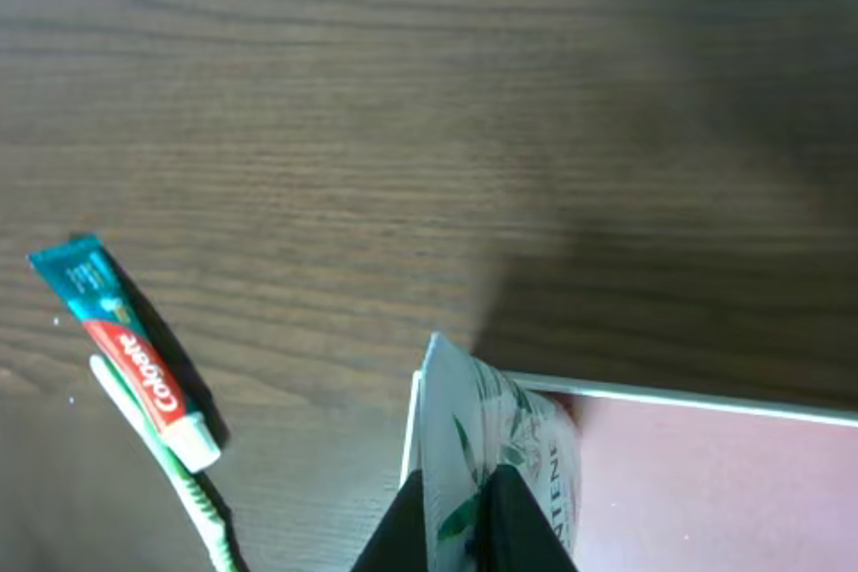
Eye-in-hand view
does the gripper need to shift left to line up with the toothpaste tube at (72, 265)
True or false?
True
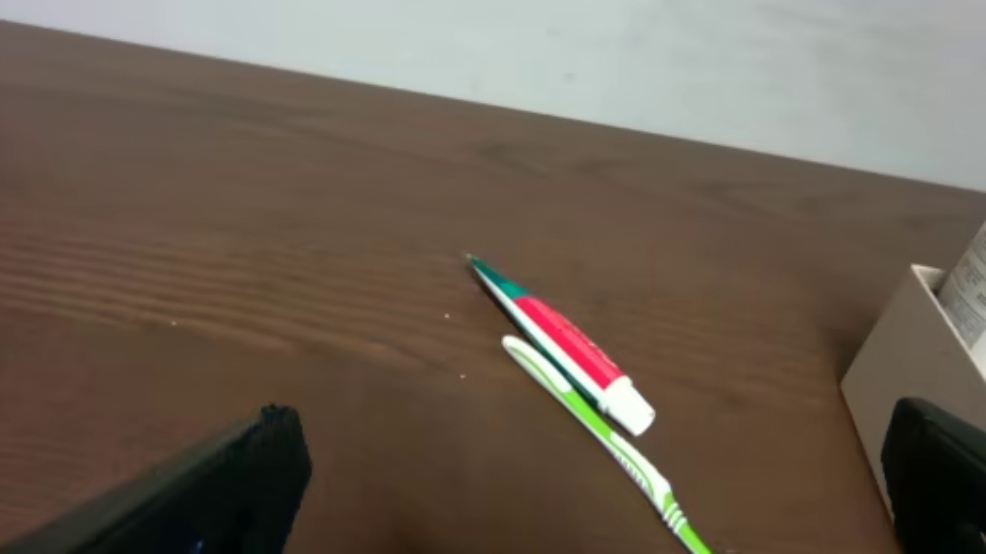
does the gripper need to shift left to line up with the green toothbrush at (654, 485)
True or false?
False
